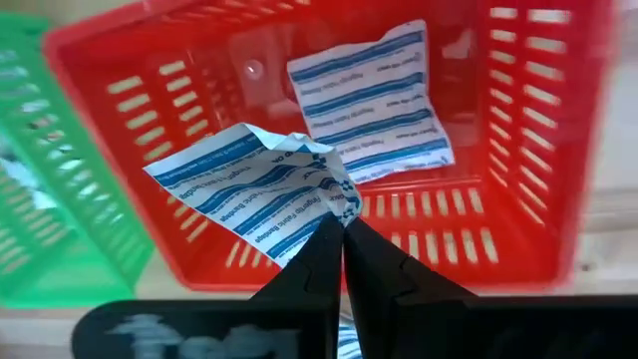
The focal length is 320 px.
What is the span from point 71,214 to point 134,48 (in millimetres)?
77

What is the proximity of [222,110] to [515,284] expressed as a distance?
141mm

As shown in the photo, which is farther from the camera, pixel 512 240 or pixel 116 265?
pixel 116 265

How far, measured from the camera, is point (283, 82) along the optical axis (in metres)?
0.143

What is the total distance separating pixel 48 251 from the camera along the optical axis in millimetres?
220

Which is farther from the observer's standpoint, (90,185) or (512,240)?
(90,185)

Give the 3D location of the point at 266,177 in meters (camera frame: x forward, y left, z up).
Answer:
(0.105, 0.016, 0.001)

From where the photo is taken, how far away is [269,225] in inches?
4.38

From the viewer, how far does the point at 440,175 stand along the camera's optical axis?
0.151 m

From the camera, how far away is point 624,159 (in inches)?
5.34

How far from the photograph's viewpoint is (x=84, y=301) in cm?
17.6

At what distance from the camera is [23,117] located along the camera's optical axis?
13.3 cm

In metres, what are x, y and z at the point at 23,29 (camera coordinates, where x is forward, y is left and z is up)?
(0.140, 0.128, 0.065)

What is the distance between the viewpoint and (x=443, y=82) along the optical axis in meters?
0.131

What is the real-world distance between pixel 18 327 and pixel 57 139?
362 mm

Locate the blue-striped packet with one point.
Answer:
[254, 189]

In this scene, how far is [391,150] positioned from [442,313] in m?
0.109

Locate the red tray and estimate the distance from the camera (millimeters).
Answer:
(518,150), 119 millimeters

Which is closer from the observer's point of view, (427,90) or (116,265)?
(427,90)
